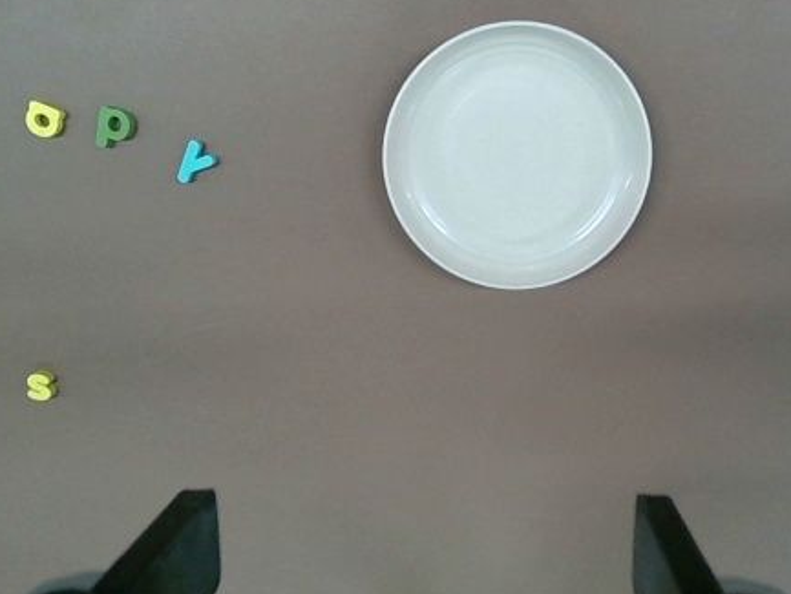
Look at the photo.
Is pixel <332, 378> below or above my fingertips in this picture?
above

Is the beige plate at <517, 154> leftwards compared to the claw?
no

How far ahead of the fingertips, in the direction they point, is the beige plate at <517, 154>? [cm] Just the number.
39

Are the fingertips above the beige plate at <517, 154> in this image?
no

